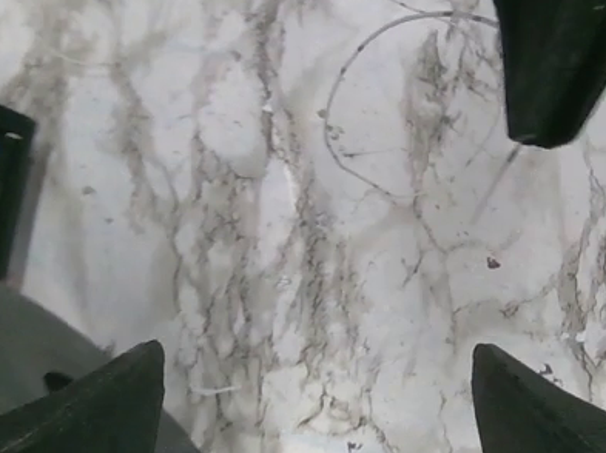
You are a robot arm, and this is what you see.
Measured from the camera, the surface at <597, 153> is 41.5 centimetres away.
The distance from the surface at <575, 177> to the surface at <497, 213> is 6.2 centimetres.
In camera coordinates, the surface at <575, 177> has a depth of 41.2 centimetres.
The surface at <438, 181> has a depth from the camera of 41.4 centimetres.
